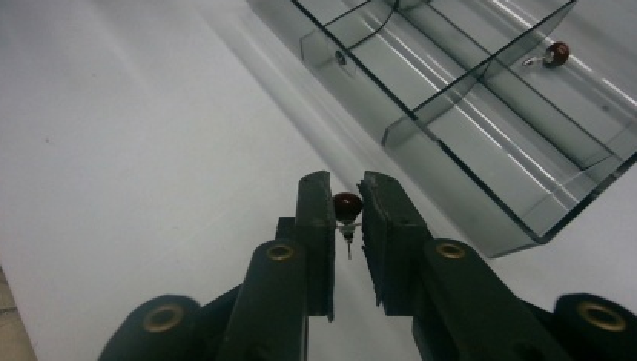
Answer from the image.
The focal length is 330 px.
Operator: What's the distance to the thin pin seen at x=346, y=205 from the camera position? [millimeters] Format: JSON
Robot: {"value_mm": 99}
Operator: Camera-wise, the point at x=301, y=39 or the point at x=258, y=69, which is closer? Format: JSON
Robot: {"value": "point at x=301, y=39"}
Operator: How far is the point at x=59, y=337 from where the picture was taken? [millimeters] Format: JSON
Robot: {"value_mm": 131}
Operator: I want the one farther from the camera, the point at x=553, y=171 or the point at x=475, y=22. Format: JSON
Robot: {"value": "point at x=475, y=22"}
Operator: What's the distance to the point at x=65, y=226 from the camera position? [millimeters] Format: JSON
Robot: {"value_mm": 148}
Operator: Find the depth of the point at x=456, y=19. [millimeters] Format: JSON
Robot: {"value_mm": 184}
